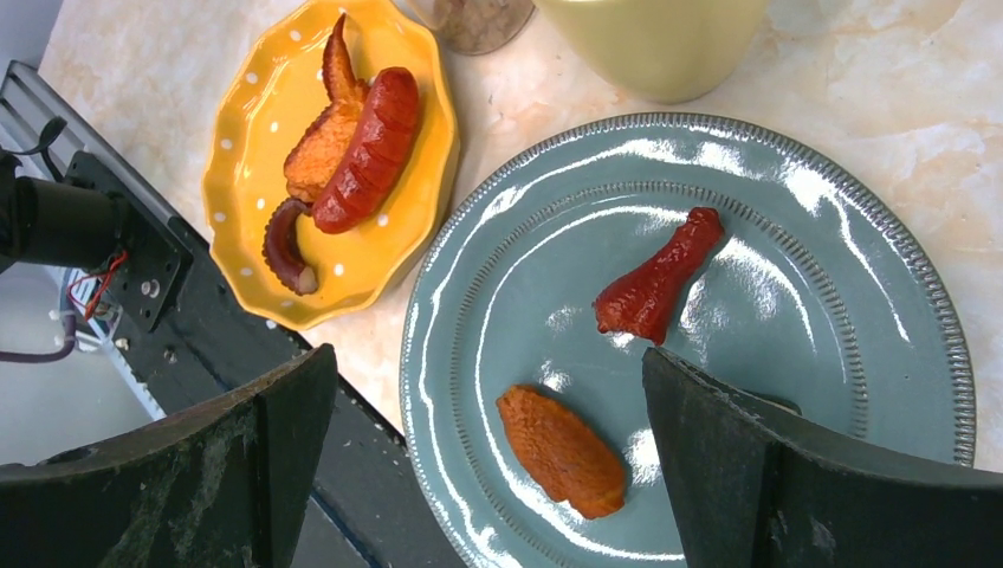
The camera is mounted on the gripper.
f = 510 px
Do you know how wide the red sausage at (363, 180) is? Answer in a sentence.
A grasp on the red sausage at (363, 180) requires a jaw opening of about 29 millimetres.
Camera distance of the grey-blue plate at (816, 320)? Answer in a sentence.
The z-distance from the camera to the grey-blue plate at (816, 320) is 185 millimetres.
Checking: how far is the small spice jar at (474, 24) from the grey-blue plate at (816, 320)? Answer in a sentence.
Going straight from the small spice jar at (474, 24) to the grey-blue plate at (816, 320) covers 209 millimetres.
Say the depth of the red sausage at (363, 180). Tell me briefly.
The red sausage at (363, 180) sits 263 millimetres from the camera.
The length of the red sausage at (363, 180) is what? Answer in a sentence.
The physical length of the red sausage at (363, 180) comes to roughly 90 millimetres.
